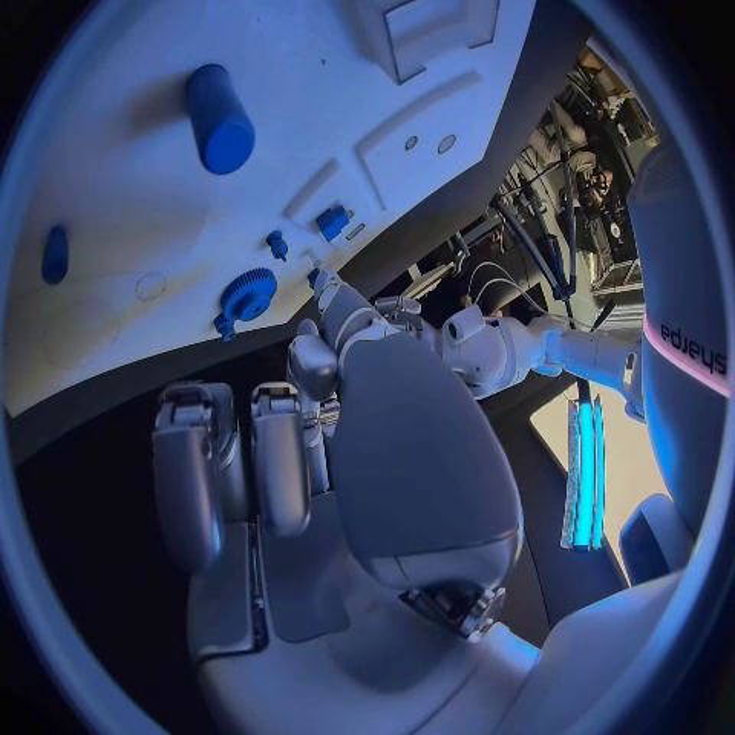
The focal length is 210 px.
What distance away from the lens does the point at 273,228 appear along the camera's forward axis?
14.4 cm

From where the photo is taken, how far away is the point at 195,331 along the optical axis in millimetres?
173

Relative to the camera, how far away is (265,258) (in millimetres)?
169

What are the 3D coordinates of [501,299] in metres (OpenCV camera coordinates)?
(1.023, -0.397, 1.281)

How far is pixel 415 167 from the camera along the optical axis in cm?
16.3

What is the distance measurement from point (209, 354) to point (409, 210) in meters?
0.34

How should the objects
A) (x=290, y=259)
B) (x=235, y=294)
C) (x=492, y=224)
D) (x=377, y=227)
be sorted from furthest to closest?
(x=492, y=224) → (x=377, y=227) → (x=290, y=259) → (x=235, y=294)

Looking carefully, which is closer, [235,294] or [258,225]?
[258,225]

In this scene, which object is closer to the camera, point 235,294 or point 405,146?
point 405,146

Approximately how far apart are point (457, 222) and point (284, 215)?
500 mm

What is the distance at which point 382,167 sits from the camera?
14.1 cm

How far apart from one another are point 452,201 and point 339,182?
0.30 m

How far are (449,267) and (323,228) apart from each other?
57.41 inches

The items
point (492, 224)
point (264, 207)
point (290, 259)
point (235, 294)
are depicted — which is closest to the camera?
point (264, 207)

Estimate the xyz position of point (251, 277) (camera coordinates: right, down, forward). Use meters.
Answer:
(-0.102, -0.066, 0.167)

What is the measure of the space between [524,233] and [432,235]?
330 mm

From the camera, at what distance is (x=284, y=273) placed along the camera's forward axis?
0.21m

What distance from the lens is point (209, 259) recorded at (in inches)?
4.69

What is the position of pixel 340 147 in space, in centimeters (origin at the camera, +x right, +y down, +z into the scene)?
(-1.5, -12.2, 11.2)

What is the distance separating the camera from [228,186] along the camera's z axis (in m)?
0.09

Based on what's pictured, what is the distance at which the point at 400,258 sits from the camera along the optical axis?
475mm

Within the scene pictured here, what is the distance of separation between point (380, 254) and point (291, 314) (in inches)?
7.38

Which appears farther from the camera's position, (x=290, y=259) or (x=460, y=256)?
(x=460, y=256)
